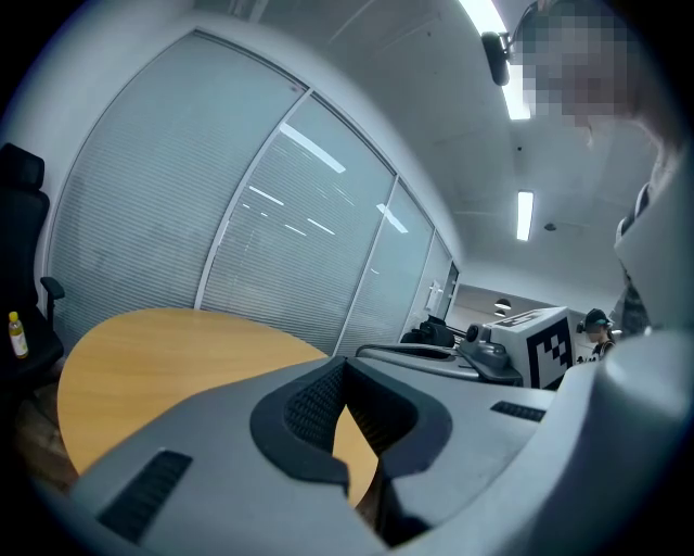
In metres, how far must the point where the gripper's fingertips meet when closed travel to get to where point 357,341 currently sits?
1.589

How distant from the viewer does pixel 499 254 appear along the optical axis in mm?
3052

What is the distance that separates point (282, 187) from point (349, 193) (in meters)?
0.530

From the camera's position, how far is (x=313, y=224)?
1.072m

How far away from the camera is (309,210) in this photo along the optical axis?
103.2cm

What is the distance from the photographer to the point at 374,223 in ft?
4.675

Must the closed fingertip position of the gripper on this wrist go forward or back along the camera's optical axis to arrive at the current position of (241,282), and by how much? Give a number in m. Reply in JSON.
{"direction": "forward", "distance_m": 0.745}

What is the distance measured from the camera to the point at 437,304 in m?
2.823

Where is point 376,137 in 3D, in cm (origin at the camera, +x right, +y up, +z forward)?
(27.6, 133.4, 125.4)

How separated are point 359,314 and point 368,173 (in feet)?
4.193

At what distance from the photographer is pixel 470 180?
219.9 centimetres

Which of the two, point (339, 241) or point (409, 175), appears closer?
point (339, 241)

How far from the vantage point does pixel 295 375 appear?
7.8cm

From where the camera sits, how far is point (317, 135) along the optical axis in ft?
3.040

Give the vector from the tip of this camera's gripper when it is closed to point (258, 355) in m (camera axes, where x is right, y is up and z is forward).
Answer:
(-0.370, -0.261, 0.473)

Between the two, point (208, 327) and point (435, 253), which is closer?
point (208, 327)

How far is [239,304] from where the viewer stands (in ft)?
2.830

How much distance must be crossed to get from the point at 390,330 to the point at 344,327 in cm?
80.2

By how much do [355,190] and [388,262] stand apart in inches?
30.63

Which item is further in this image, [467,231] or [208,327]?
[467,231]

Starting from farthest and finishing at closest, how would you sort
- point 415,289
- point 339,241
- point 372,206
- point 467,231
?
point 467,231, point 415,289, point 372,206, point 339,241

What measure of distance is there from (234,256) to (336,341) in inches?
41.67

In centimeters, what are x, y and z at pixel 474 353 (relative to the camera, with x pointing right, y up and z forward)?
(12.3, -7.3, 12.8)

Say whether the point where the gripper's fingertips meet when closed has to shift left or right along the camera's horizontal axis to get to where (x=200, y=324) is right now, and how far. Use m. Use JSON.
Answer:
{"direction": "left", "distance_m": 0.675}

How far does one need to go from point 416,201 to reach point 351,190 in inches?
39.12

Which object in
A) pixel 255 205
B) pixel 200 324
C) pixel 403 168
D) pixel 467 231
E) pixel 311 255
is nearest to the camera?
pixel 200 324

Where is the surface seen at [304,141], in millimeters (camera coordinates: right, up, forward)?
(-290, 914, 888)
